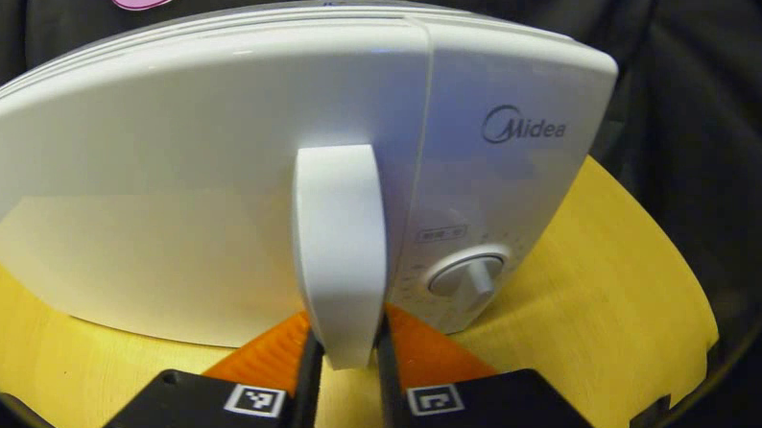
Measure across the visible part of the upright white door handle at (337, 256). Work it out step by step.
True span ≈ 2.1 cm
Edges: (295, 260), (387, 253)
Apparent span = √((387 − 295)² + (260 − 253)²) = 92 px
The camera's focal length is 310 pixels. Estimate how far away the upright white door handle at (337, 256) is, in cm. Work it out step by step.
Distance = focal length × true span ÷ apparent span = 310 × 2.1 ÷ 92 = 7.1 cm
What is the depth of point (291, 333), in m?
0.108
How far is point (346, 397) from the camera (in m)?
0.171
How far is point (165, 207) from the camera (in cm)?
8.9
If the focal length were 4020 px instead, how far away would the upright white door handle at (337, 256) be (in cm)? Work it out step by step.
Distance = focal length × true span ÷ apparent span = 4020 × 2.1 ÷ 92 = 91.8 cm
